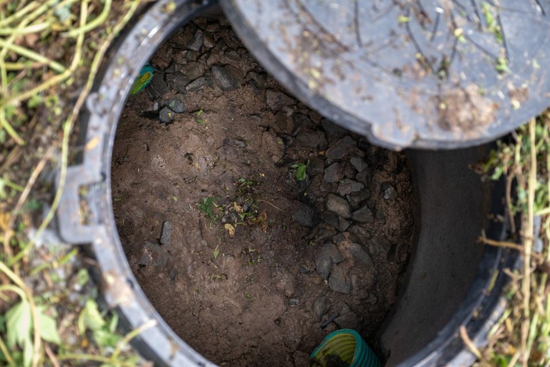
**Looking at the small rock at (x=326, y=259), how wide is it?
(A) 2.0 centimetres (B) 3.4 centimetres**
(B) 3.4 centimetres

**Which is further into the scene, the small rock at (x=326, y=259) or the green leaf at (x=18, y=324)?
(A) the small rock (B) the green leaf**
(A) the small rock

**I'd like the real length of the small rock at (x=326, y=259), please.
(A) 3.1 centimetres (B) 5.4 centimetres (C) 9.3 centimetres (D) 16.2 centimetres**
(B) 5.4 centimetres

**Now find how far the green leaf at (x=18, y=324) is from the small rock at (x=326, y=259).
(A) 87.2 centimetres (B) 29.8 centimetres (C) 50.9 centimetres (D) 149.2 centimetres**
(C) 50.9 centimetres

